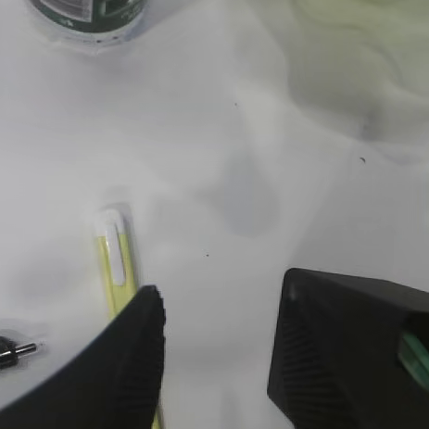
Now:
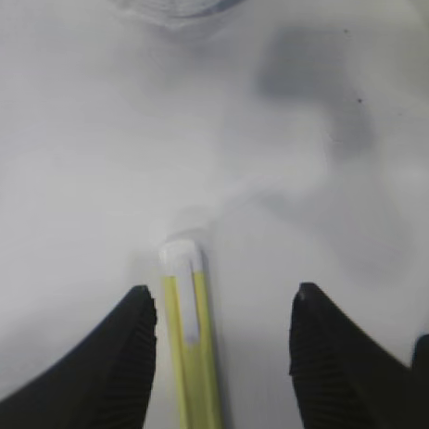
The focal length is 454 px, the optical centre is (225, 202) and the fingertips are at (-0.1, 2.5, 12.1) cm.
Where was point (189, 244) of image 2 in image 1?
[114, 213]
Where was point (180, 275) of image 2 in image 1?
[108, 236]
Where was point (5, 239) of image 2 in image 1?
out of view
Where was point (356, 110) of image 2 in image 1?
[234, 112]
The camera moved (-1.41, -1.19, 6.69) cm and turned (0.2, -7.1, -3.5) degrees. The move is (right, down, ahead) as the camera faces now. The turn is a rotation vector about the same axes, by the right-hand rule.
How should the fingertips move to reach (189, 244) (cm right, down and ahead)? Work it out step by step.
Same point in image 1: (114, 213)
Lens distortion: small
With the camera's turn undone = (114, 213) rotated by (-0.2, 7.1, 3.5) degrees = (172, 209)
Parallax in y = 209 - 244 = -35 px
Pixels from centre = 209 - 202 = 7 px
Depth = (focal length * move down - pixels from centre * move ahead) / parallax = (454 * (-1.19) - 7 * 6.69) / (-35) = (-540.26 - 46.83) / (-35) = -587.09 / (-35) = 16.8 cm
Right of the camera = (x - centre x) * depth / focal length = (189 - 225) * 16.8 / 454 = -1.3 cm
Down from the camera = (y - centre y) * depth / focal length = (244 - 202) * 16.8 / 454 = 1.6 cm
Offset = (right, down, depth) - fingertips = (-1.3, 1.6, 16.8) - (-0.1, 2.5, 12.1) = (-1.2, -0.9, 4.7) cm
Would the fingertips close on that exact spot? no
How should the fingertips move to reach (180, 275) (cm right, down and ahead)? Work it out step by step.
Same point in image 1: (108, 236)
Lens distortion: small
With the camera's turn undone = (108, 236) rotated by (-0.2, 7.1, 3.5) degrees = (165, 231)
Parallax in y = 231 - 275 = -44 px
Pixels from centre = 231 - 202 = 29 px
Depth = (focal length * move down - pixels from centre * move ahead) / parallax = (454 * (-1.19) - 29 * 6.69) / (-44) = (-540.26 - 194.01) / (-44) = -734.27 / (-44) = 16.7 cm
Right of the camera = (x - centre x) * depth / focal length = (180 - 225) * 16.7 / 454 = -1.7 cm
Down from the camera = (y - centre y) * depth / focal length = (275 - 202) * 16.7 / 454 = 2.7 cm
Offset = (right, down, depth) - fingertips = (-1.7, 2.7, 16.7) - (-0.1, 2.5, 12.1) = (-1.6, 0.2, 4.6) cm
Would the fingertips close on that exact spot? no
